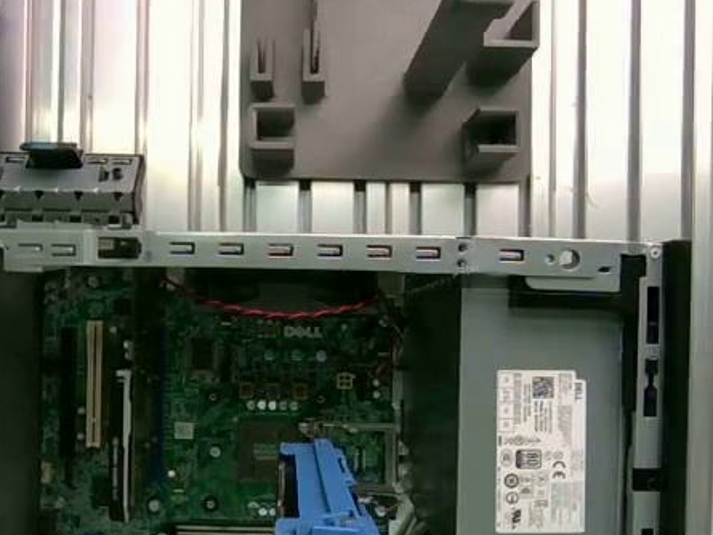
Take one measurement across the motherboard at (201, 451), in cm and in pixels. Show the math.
Physical span ≈ 24.3 cm
Opposite edges: (42, 448), (396, 455)
Apparent span = √((396 − 42)² + (455 − 448)²) = 354 px
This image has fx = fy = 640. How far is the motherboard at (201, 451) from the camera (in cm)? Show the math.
Distance from the camera = focal length × physical span / apparent span = 640 × 24.3 / 354 = 43.9 cm
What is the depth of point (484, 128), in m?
0.426
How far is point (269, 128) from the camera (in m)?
0.428
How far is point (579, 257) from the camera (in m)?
0.285
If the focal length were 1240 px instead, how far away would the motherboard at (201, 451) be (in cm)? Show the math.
Distance from the camera = focal length × physical span / apparent span = 1240 × 24.3 / 354 = 85.1 cm
